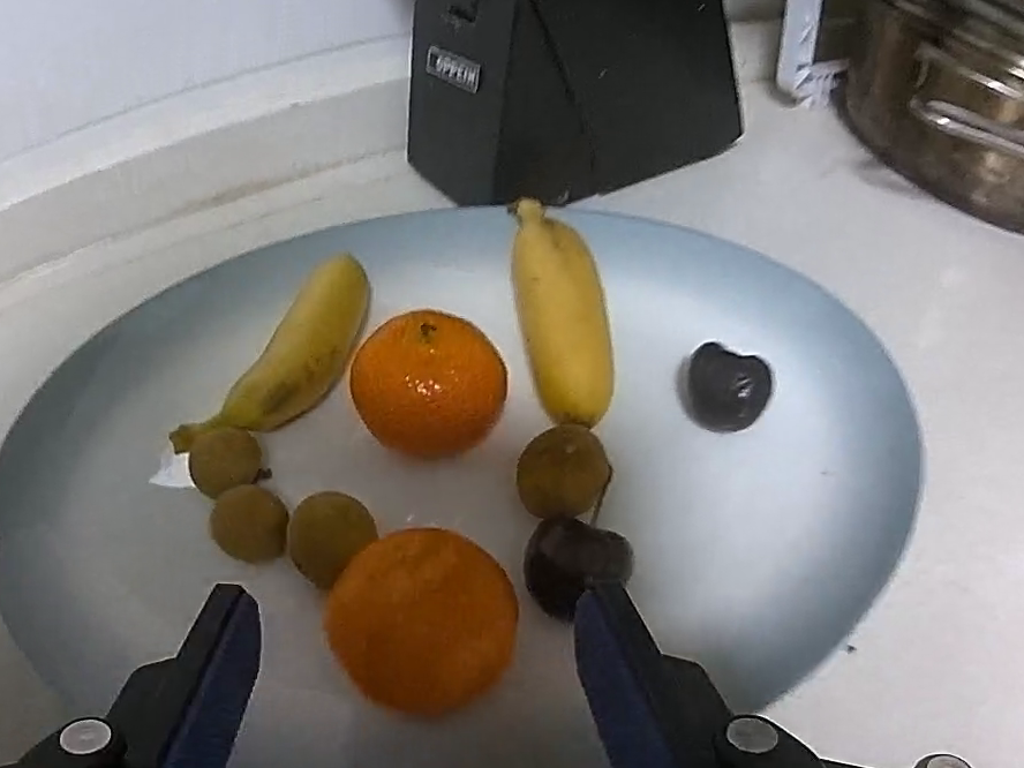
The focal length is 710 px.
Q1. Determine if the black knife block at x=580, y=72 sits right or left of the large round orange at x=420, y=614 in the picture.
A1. right

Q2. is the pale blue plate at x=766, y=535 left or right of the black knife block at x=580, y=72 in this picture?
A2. right

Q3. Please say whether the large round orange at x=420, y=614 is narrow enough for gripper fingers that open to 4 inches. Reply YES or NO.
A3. YES

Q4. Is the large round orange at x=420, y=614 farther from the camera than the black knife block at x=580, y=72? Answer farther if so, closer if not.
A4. closer

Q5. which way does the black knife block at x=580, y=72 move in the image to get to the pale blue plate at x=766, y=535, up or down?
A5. down

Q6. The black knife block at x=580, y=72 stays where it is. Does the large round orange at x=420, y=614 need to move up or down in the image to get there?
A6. up

